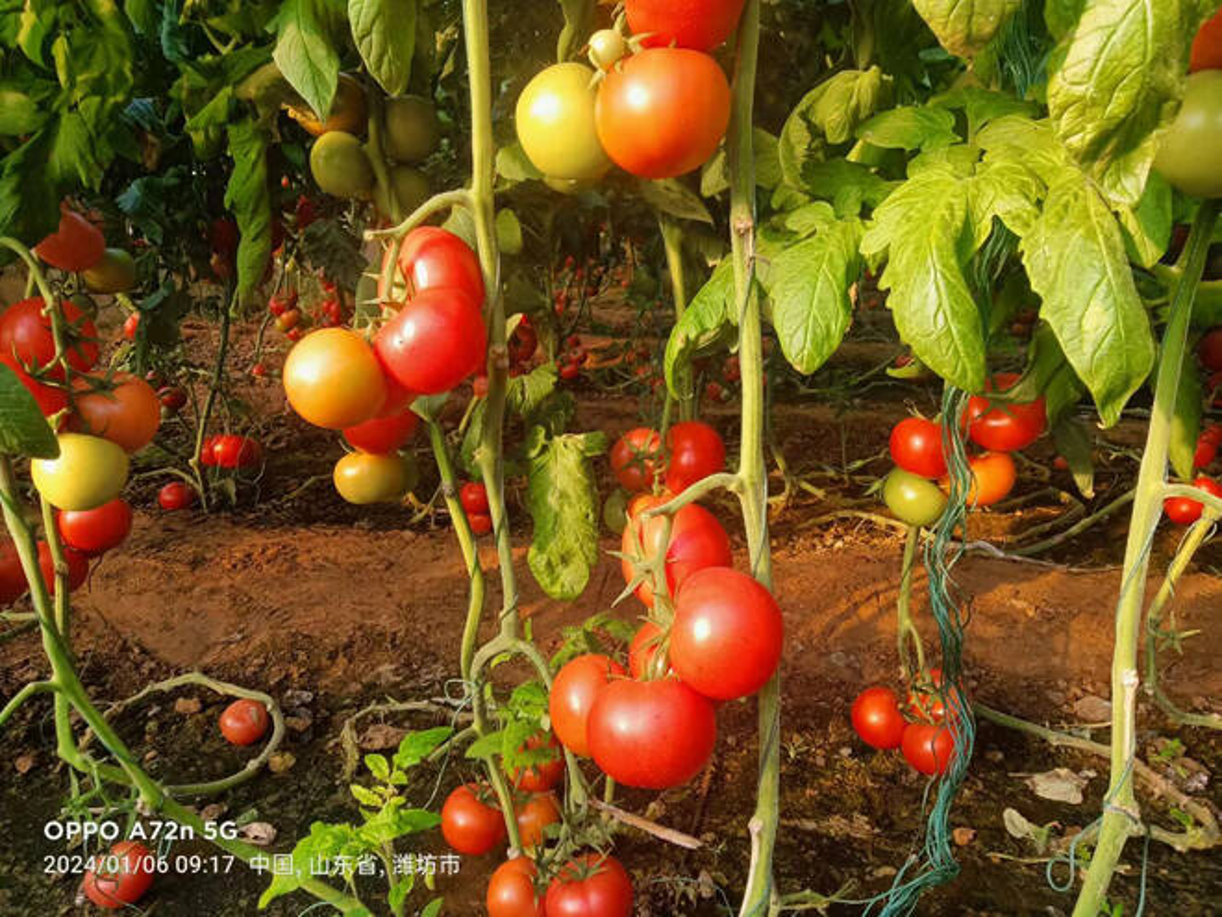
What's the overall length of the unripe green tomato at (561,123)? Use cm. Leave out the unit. 6.6
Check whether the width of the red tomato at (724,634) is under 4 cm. No.
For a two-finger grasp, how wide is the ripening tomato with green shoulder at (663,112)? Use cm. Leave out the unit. 7.3
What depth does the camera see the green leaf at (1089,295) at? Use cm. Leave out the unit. 44.8
